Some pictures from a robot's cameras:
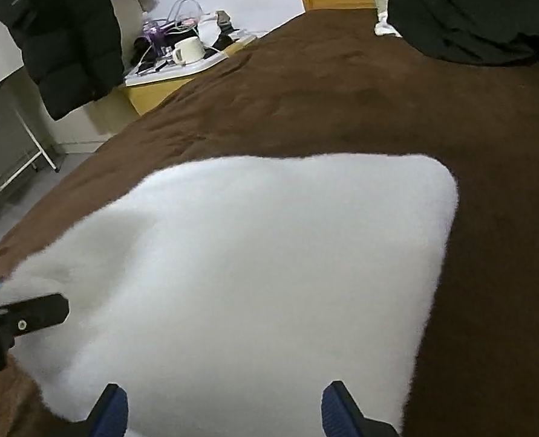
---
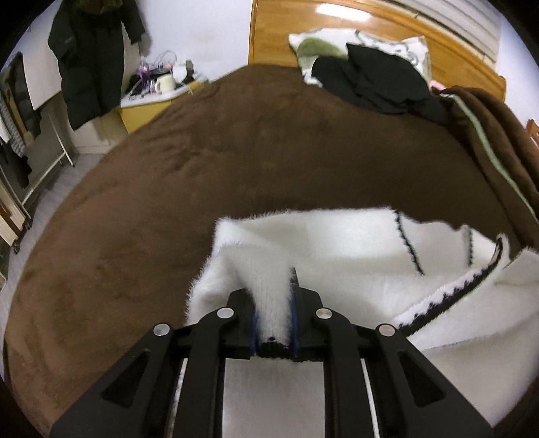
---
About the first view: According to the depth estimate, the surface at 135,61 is 148 centimetres from the camera.
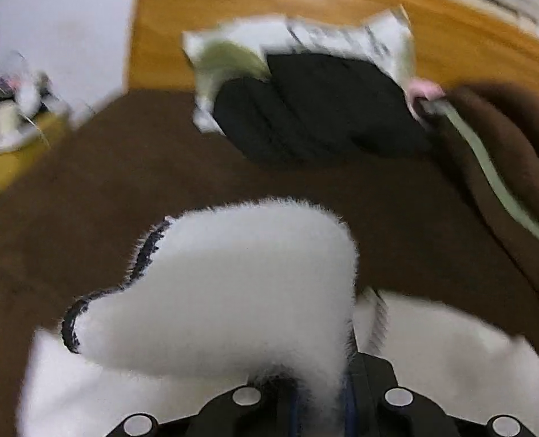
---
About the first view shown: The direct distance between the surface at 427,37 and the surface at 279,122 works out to 43 centimetres.
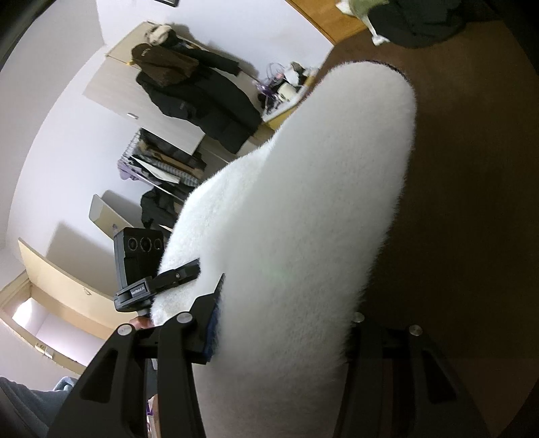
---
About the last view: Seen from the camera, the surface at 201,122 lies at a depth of 125 centimetres.
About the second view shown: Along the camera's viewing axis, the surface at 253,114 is 38 centimetres out.
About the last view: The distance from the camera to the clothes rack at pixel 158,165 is 154 centimetres.
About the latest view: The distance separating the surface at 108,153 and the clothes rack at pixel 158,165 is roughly 64 centimetres.
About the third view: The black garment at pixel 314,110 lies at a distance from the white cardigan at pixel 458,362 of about 61 centimetres.
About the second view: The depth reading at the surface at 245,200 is 23 centimetres.
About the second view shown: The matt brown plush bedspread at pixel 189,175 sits 25 centimetres from the camera.
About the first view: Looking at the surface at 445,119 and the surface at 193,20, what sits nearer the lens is the surface at 445,119.
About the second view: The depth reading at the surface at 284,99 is 46 centimetres.
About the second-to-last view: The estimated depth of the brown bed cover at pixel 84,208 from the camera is 50 centimetres.
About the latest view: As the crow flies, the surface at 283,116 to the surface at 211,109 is 50 centimetres.
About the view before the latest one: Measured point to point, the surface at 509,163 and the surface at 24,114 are 144 centimetres apart.
